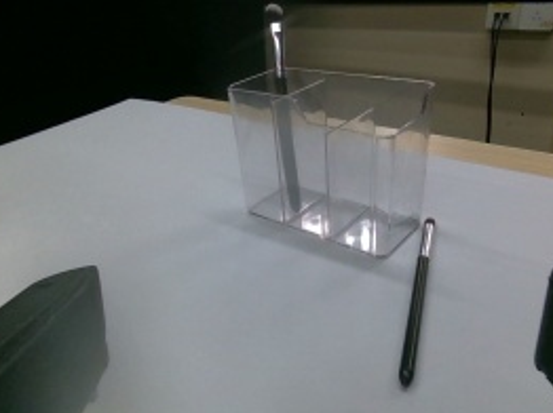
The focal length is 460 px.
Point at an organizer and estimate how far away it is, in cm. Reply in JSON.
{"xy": [326, 140], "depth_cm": 27.8}
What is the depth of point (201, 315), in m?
0.276
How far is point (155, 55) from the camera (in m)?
1.087
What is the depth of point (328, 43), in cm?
159.0
